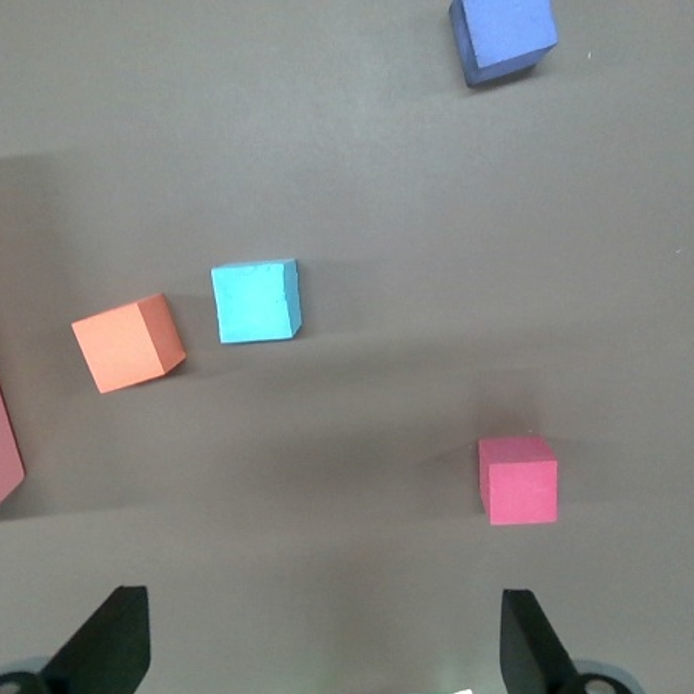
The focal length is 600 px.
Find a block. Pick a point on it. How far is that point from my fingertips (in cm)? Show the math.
Where the fingertips would meet: pixel (328, 602), depth ≈ 16.4 cm
Block: pixel (130, 343), depth ≈ 48.6 cm
Forward = object depth - fingertip depth = 48.6 - 16.4 = 32.2 cm
Right of the fingertips ≈ -18.2 cm
Down from the fingertips ≈ -9.0 cm
Total distance = √(forward² + right² + down²) = √(32.2² + (-18.2)² + (-9.0)²) = 38.1 cm
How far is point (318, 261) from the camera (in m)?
0.526
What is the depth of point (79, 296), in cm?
53.9
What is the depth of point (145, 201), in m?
0.515
